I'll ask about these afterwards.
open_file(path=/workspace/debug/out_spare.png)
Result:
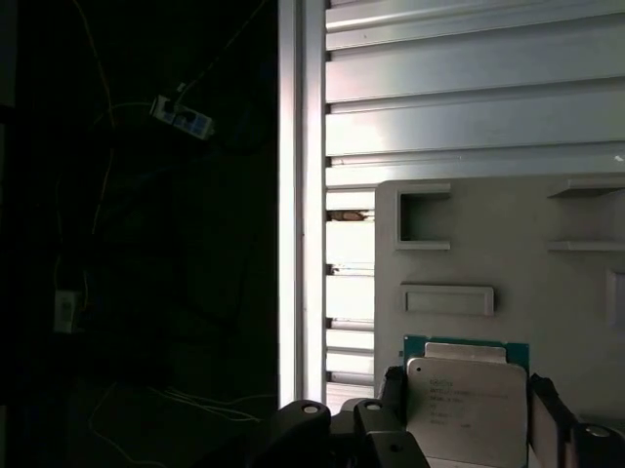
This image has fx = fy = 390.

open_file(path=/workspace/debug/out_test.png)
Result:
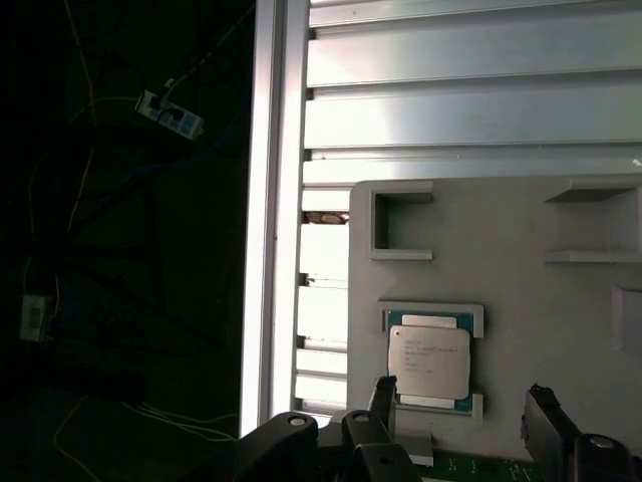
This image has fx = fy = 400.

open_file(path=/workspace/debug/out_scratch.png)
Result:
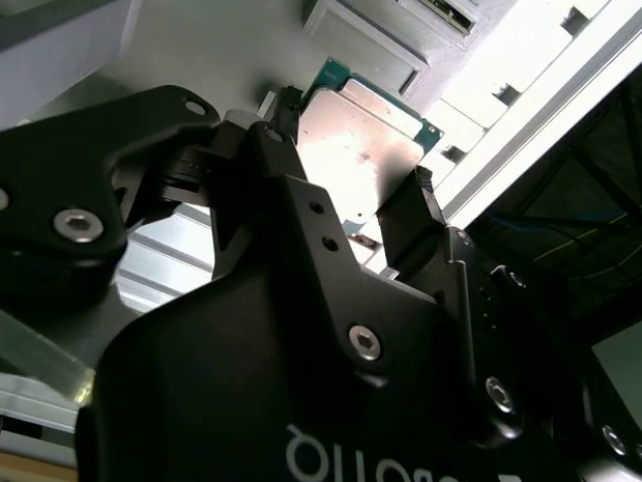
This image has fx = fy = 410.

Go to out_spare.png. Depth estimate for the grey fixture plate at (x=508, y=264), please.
Around 24.2cm.
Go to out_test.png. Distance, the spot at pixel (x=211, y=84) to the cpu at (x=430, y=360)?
Around 111.5cm.
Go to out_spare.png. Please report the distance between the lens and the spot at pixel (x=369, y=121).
Around 27.2cm.
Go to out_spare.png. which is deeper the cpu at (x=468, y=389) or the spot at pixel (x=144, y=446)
The spot at pixel (x=144, y=446).
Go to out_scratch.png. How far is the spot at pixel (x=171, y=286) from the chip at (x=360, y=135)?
Around 21.5cm.
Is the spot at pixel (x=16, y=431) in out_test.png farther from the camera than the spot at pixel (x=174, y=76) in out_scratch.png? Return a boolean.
True
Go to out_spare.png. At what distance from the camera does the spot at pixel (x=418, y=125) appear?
Around 26.3cm.
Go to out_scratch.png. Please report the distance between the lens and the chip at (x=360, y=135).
Around 14.7cm.
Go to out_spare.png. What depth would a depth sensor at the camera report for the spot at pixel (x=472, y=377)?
Around 15.4cm.
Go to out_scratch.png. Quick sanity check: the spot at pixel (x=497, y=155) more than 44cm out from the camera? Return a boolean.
False
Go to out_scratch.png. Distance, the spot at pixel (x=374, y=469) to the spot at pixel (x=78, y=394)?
Around 4.6cm.
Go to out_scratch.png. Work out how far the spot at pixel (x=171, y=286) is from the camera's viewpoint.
Around 30.6cm.
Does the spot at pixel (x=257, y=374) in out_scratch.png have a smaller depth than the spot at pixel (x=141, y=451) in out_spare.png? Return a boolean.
True
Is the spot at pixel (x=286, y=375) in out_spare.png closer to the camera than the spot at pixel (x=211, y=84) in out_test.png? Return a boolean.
True
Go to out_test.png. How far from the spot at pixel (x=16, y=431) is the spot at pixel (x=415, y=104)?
Around 162.6cm.
